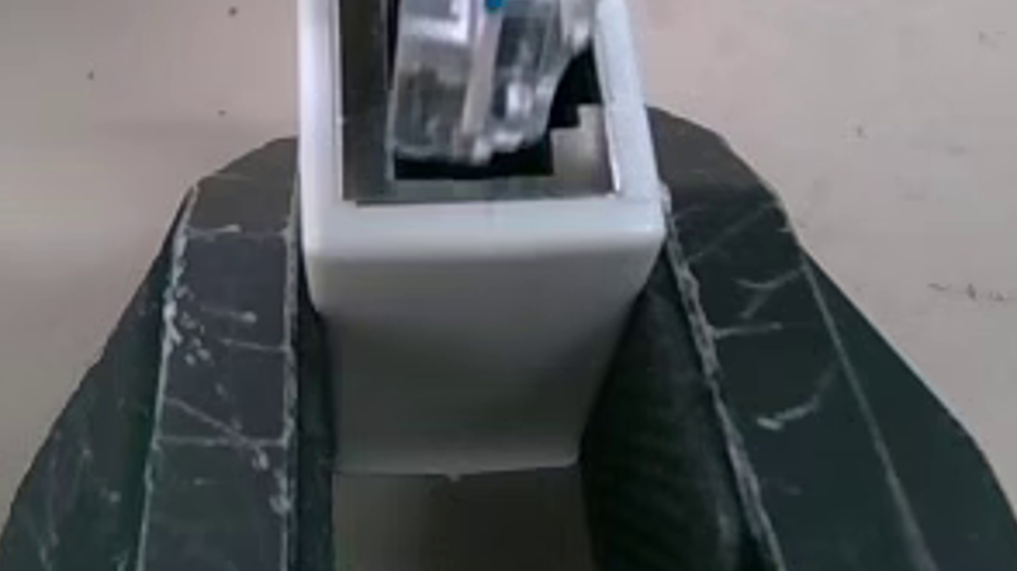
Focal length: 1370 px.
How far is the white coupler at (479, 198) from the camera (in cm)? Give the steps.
True size ≈ 1.9 cm
Edge pixels: (302, 198), (665, 198)
Size in pixels = 665 - 302 = 363 px
Distance from the camera = focal length * true size / size in pixels = 1370 * 1.9 / 363 = 7.2 cm
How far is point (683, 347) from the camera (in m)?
0.068
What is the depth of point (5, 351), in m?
0.092
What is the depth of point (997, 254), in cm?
9.2
